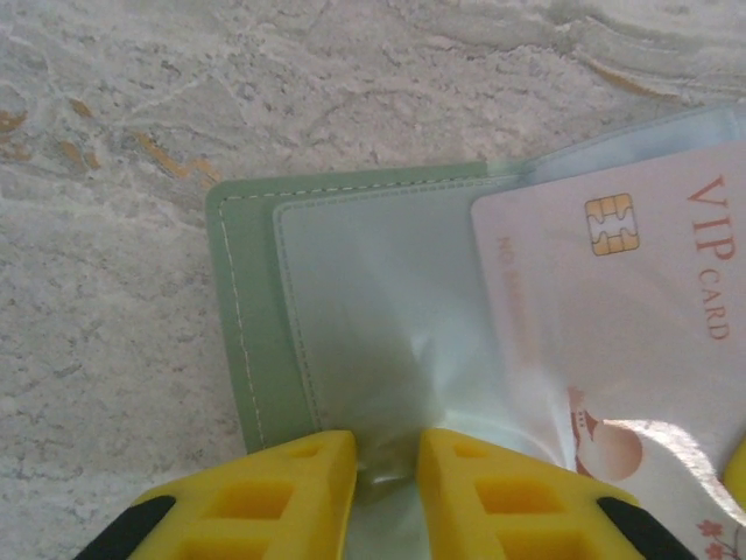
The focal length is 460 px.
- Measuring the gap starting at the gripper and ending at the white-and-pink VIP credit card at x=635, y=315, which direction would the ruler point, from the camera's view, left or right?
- Right.
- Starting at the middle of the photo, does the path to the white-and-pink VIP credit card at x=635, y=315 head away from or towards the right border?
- Towards.
